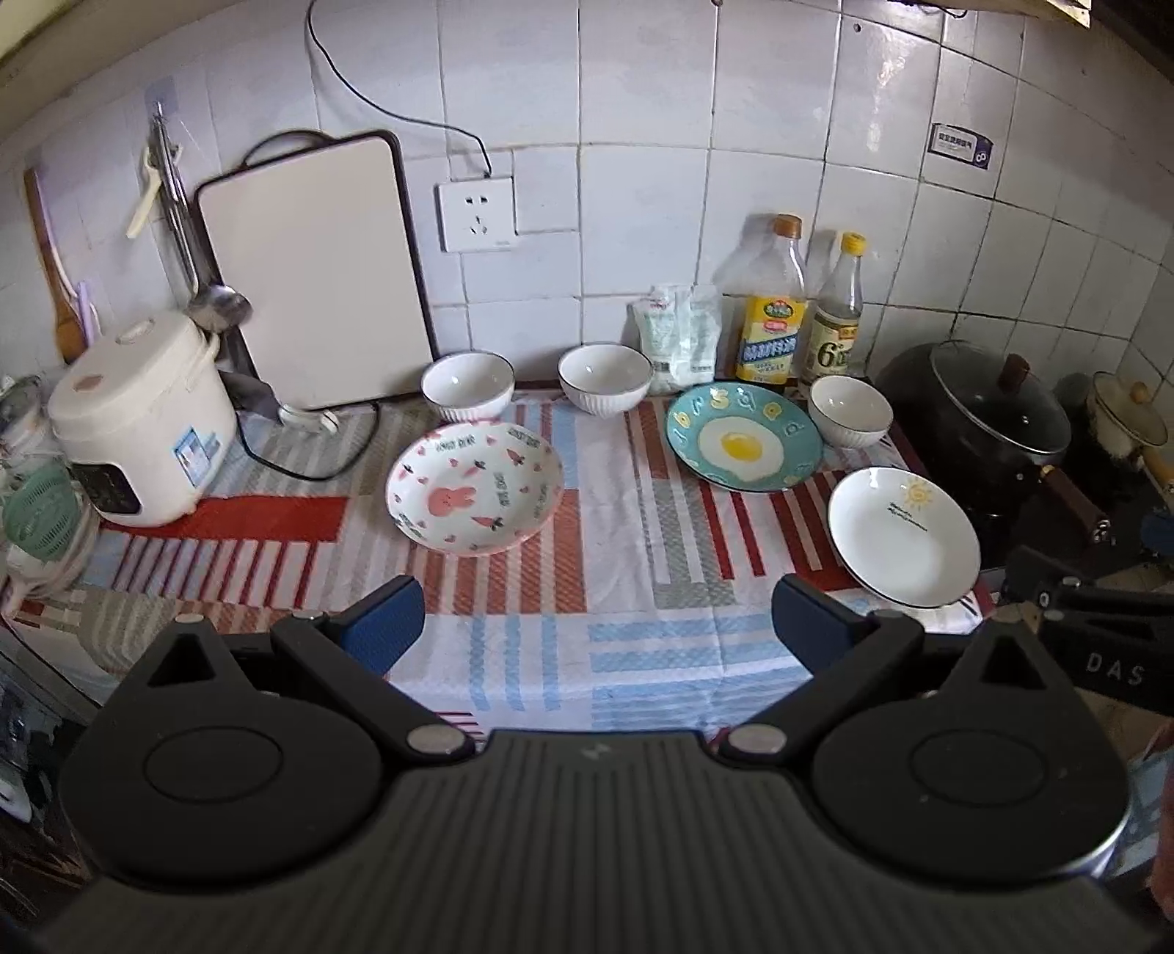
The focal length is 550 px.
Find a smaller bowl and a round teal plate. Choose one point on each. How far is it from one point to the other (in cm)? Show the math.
Smaller bowl: at (605, 379), depth ≈ 71.8 cm
Round teal plate: at (739, 435), depth ≈ 68.3 cm
Gap across the image ≈ 18.7 cm
Depth gap = 71.8 - 68.3 = 3.5 cm
Straight-line distance = √(gap across the image² + depth gap²) = √(18.7² + 3.5²) = 19.0 cm
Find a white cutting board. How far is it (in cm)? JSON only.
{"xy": [307, 233], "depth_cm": 52.5}
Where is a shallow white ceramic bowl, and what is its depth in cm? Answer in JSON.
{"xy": [850, 412], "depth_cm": 67.4}
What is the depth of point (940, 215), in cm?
54.9
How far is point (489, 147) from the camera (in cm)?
52.1
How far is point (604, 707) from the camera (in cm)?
47.1
